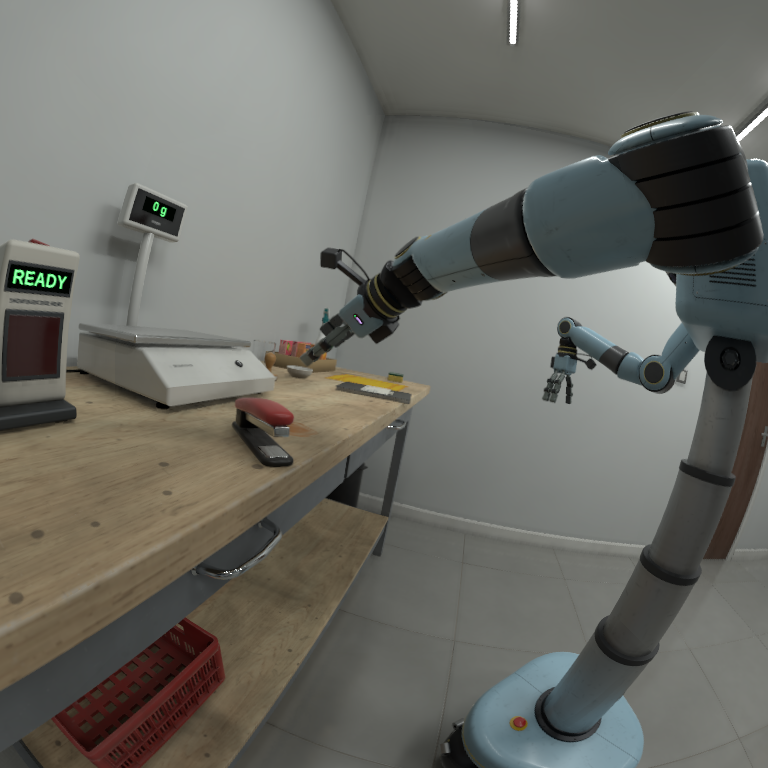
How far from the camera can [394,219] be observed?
196.1 cm

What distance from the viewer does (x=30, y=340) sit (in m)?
0.23

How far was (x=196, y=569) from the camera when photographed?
27.2cm

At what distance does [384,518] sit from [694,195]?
1632mm

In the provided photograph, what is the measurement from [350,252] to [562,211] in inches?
77.10

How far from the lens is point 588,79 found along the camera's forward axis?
1.07m

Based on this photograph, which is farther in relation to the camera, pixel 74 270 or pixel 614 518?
pixel 614 518

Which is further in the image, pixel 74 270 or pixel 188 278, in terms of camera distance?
pixel 188 278

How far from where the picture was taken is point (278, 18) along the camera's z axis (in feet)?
2.32

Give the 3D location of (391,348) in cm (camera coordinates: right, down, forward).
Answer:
(4.4, -21.0, 202.0)

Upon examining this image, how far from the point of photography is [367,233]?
200.9cm

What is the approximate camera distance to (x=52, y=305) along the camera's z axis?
0.26 meters

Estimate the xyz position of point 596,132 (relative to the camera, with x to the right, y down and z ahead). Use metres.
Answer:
(1.365, -1.615, 1.481)

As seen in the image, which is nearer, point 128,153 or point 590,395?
point 128,153

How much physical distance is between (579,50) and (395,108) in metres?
1.29

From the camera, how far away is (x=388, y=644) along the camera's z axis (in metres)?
1.01

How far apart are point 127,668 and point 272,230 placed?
1.47 m

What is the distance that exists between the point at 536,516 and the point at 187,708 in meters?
2.00

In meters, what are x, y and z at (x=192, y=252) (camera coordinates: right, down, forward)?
(-0.562, -0.386, 0.847)

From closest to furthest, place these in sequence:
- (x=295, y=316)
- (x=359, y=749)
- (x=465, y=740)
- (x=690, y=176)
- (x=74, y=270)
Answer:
(x=690, y=176) < (x=74, y=270) < (x=465, y=740) < (x=359, y=749) < (x=295, y=316)

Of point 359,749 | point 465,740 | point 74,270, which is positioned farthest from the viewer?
point 359,749

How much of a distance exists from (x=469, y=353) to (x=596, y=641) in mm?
1606

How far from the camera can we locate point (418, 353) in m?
1.98
